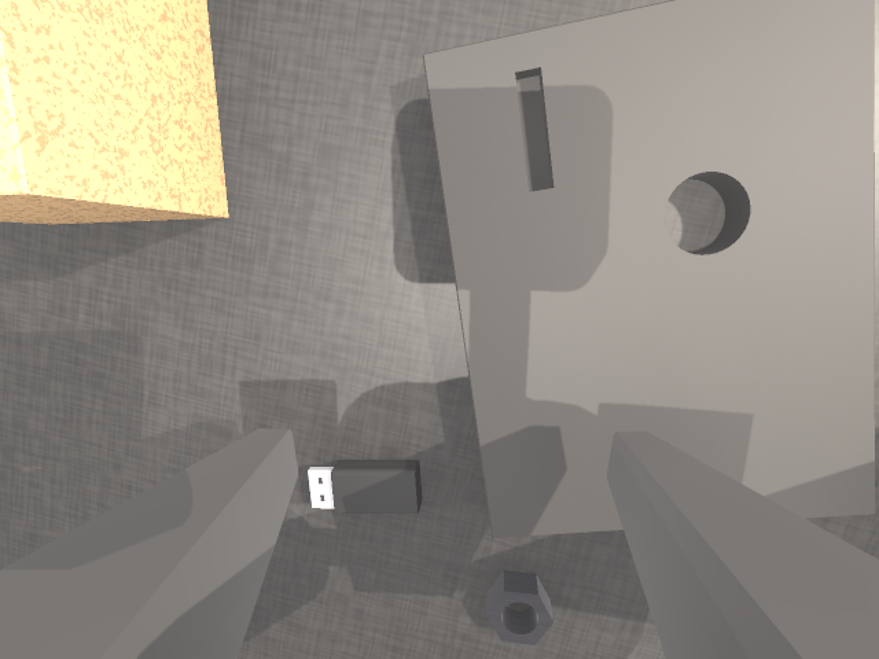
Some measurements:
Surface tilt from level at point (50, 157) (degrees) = 90°
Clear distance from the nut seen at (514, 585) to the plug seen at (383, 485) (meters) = 0.038 meters
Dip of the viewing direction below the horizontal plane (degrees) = 78°
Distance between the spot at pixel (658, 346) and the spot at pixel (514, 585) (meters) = 0.092 meters
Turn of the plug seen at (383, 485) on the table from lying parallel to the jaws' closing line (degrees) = 3°
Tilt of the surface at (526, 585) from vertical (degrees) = 0°
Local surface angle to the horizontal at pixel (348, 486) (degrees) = 0°
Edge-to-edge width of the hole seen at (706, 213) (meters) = 0.022 meters
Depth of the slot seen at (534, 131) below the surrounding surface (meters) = 0.006 meters
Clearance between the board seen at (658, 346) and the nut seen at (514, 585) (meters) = 0.021 meters
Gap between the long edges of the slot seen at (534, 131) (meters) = 0.007 meters
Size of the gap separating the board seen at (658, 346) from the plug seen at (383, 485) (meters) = 0.022 meters
